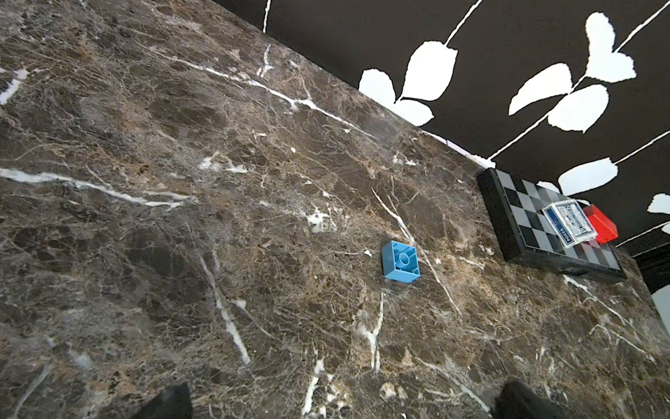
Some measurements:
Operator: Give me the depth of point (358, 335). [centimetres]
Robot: Close to 28.5 cm.
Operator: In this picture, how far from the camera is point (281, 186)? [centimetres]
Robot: Estimated at 32.8 cm.
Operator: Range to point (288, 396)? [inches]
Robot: Estimated at 9.2 in.
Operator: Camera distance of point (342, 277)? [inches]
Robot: Maybe 12.1 in.
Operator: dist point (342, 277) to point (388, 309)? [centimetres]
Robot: They're about 5.6 cm apart.
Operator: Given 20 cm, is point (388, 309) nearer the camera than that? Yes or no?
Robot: no
